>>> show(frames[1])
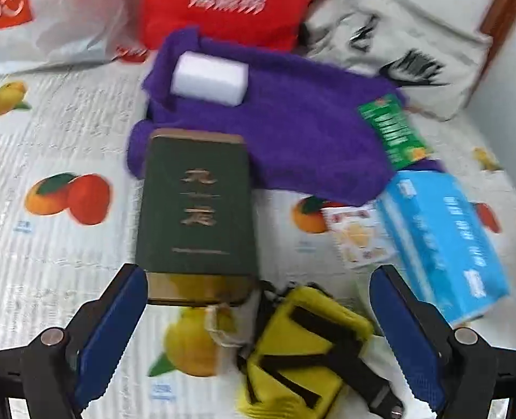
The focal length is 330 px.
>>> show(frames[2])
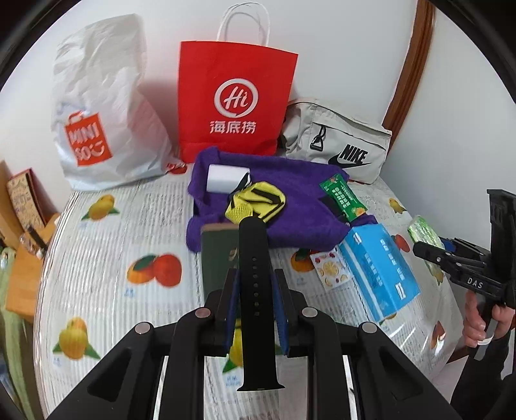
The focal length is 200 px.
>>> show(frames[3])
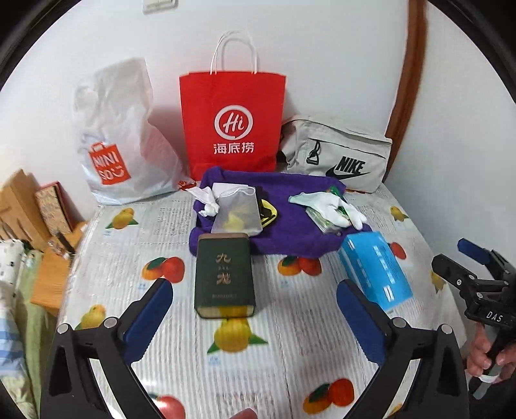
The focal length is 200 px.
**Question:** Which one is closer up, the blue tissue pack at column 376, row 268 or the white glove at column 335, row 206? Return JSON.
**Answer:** {"estimate": "blue tissue pack"}

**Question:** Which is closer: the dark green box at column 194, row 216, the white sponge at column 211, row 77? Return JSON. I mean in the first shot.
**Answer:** {"estimate": "dark green box"}

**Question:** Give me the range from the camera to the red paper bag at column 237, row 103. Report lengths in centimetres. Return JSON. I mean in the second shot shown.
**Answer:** {"estimate_cm": 33.8}

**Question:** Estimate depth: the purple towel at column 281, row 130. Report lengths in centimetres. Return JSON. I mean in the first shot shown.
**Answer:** {"estimate_cm": 36.9}

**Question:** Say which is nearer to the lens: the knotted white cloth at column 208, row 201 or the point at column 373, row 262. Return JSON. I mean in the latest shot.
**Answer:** {"estimate": "point at column 373, row 262"}

